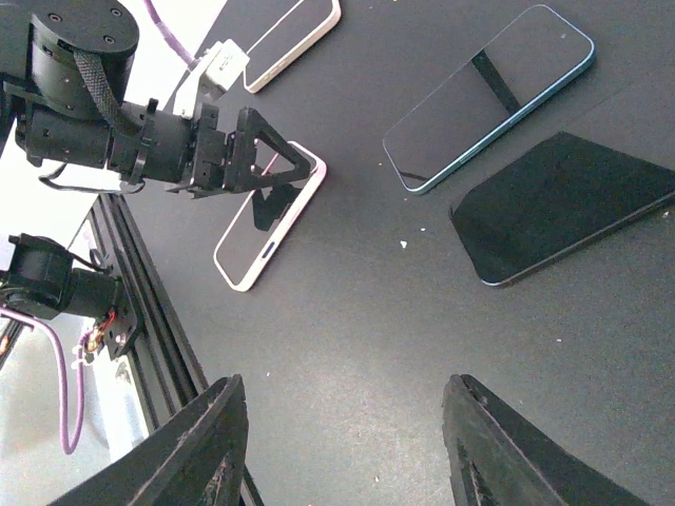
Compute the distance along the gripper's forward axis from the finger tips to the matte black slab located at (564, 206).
15.5 centimeters

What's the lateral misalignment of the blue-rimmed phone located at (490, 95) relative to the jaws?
right: 10.4 centimeters

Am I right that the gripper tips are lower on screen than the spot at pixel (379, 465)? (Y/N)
N

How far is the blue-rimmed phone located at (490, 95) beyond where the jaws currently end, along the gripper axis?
23.9 centimeters

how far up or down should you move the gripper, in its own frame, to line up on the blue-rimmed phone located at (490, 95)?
up: 4.6 centimeters

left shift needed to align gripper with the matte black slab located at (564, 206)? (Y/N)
N

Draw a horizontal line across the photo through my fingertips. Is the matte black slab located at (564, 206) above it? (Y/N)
Y

